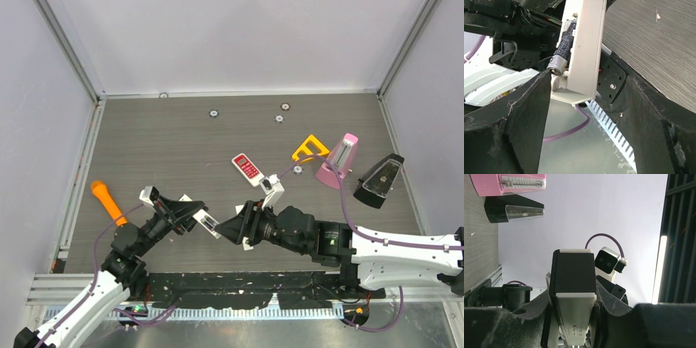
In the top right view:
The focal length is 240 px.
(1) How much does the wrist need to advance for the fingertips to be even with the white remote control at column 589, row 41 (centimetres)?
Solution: 2.3
